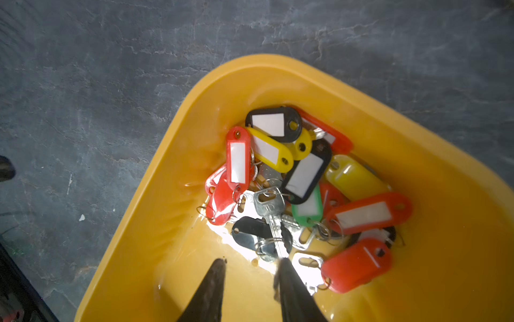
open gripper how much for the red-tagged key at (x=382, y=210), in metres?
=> ~0.019 m.
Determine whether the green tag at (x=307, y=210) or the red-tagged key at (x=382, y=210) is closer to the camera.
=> The red-tagged key.
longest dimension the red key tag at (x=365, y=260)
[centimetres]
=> ~4.5 cm.
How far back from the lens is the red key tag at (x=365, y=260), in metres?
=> ~0.121 m.
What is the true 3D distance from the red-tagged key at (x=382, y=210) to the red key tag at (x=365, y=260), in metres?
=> ~0.036 m.
